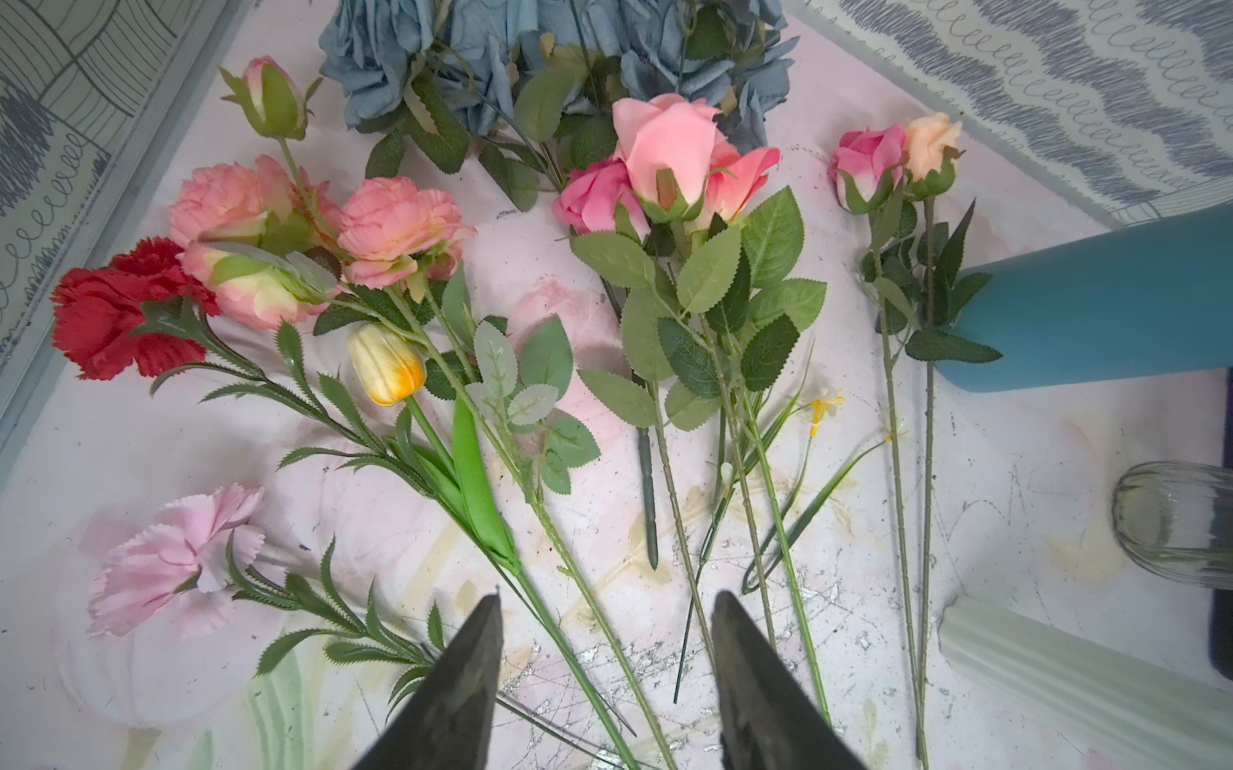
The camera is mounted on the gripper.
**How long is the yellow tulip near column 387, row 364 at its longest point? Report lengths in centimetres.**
4 cm end to end.

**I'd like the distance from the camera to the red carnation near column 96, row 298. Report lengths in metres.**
Somewhere near 0.18 m.

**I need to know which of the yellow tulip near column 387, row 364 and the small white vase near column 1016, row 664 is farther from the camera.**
The small white vase is more distant.

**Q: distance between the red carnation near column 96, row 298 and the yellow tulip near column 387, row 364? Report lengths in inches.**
It's about 4 in.

